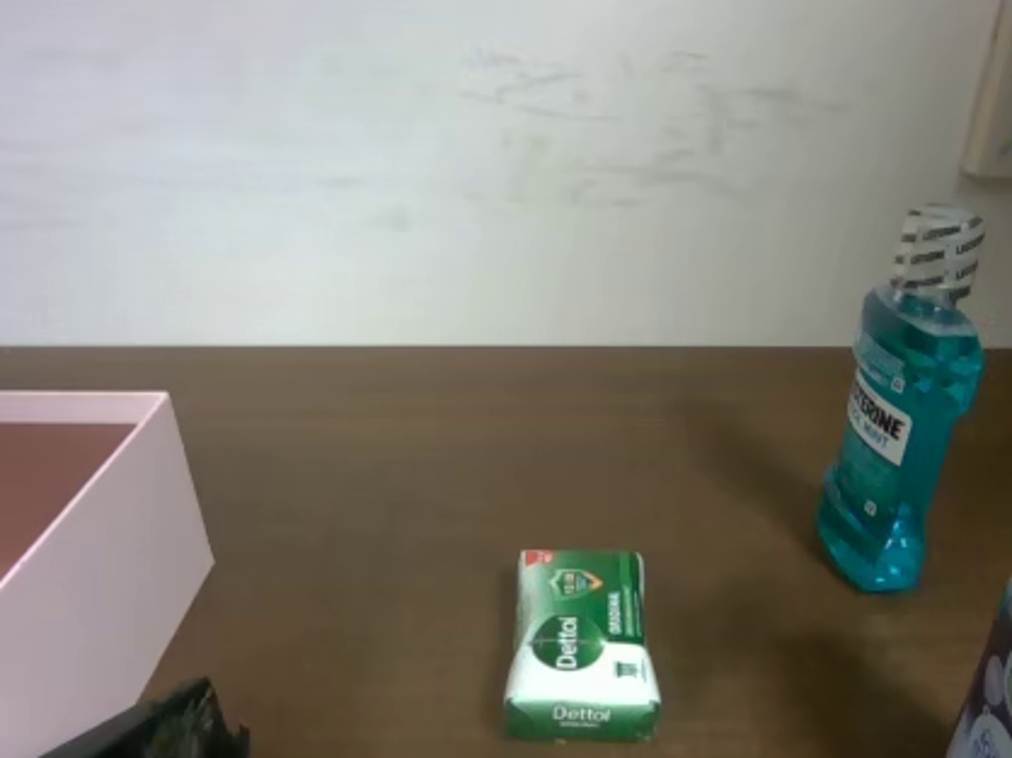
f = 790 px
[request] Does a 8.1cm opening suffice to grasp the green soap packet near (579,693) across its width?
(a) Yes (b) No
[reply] (a)
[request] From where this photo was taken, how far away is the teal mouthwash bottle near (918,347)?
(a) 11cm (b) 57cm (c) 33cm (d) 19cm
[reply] (c)
